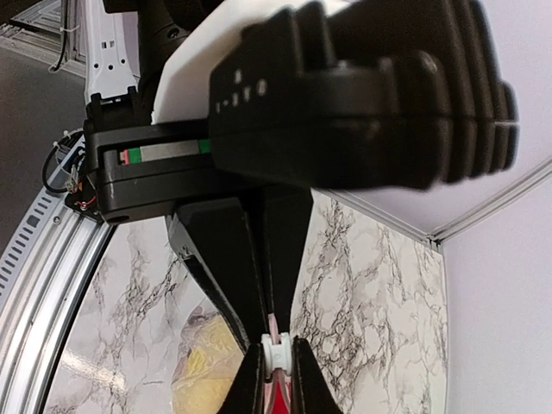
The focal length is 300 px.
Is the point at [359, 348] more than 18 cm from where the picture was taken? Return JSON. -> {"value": true}
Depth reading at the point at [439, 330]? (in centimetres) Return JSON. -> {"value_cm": 55.2}
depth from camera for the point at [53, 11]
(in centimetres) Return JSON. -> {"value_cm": 53.9}
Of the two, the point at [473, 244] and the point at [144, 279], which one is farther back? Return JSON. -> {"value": "point at [473, 244]"}
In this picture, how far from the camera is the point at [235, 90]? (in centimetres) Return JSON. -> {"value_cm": 4.6}
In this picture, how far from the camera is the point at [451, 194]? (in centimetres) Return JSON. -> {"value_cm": 62.0}
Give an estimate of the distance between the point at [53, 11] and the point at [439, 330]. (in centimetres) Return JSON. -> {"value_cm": 126.1}
